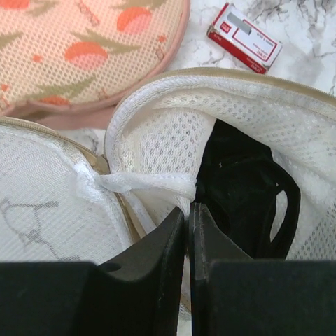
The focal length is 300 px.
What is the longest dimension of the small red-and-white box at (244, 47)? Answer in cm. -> Looks like 7.1 cm.
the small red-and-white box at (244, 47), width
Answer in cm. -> roughly 3.8 cm
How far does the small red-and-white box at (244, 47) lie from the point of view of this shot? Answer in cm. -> Around 29.8 cm.
